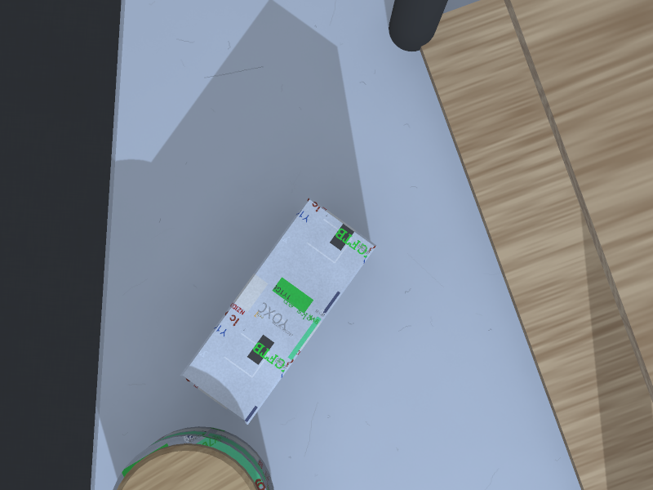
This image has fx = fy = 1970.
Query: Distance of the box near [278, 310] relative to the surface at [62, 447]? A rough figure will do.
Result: 72 centimeters
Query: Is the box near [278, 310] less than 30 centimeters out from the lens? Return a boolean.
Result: false
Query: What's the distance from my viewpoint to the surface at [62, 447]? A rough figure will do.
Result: 146 centimeters
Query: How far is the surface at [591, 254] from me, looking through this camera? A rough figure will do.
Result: 84 centimeters
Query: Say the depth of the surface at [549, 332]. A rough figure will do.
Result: 83 centimeters
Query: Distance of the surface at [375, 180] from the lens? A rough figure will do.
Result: 85 centimeters
